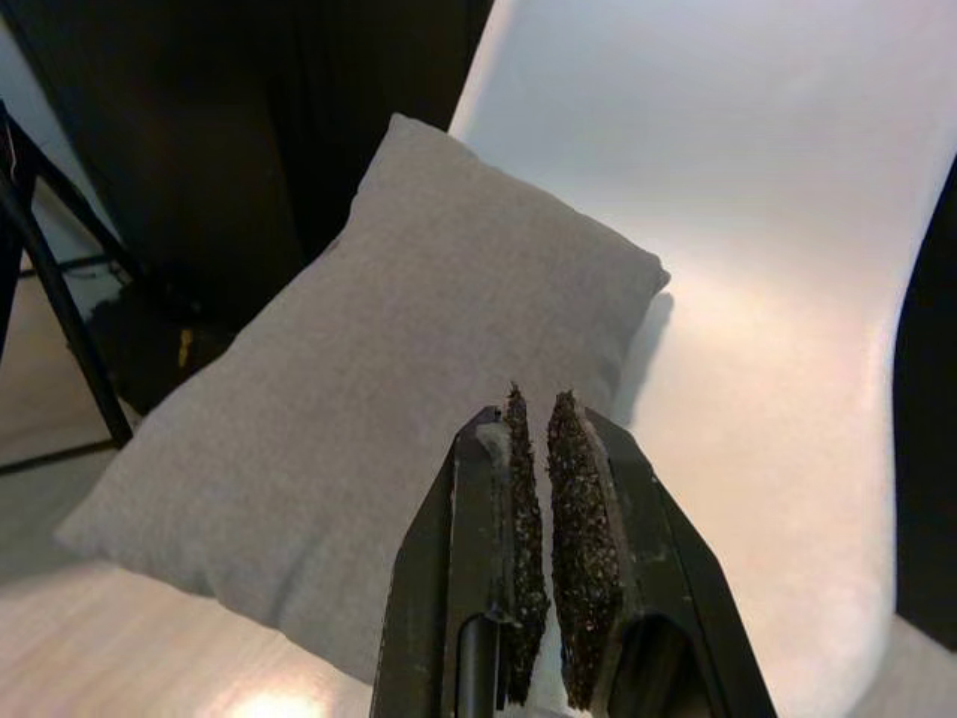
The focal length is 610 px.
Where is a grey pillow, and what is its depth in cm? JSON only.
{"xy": [266, 492], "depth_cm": 30.8}
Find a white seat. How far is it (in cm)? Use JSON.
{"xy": [766, 142], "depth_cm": 47.3}
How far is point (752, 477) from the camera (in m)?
0.448
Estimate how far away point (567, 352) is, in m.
0.386
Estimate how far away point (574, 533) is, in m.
0.086
